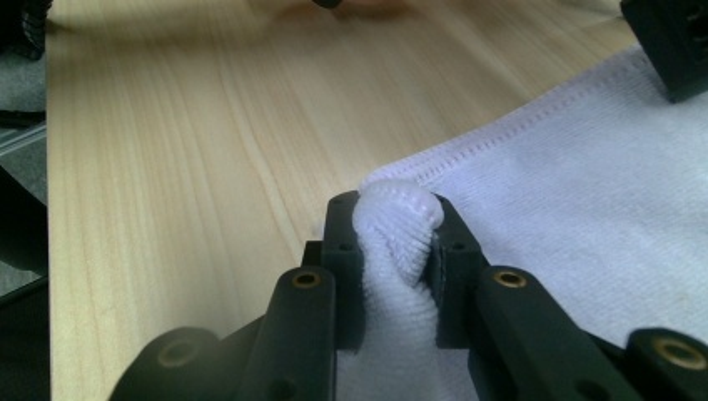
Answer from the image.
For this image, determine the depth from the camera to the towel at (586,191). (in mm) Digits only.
97
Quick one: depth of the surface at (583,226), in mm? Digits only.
94
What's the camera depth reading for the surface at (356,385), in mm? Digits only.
80
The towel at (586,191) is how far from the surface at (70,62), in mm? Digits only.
240
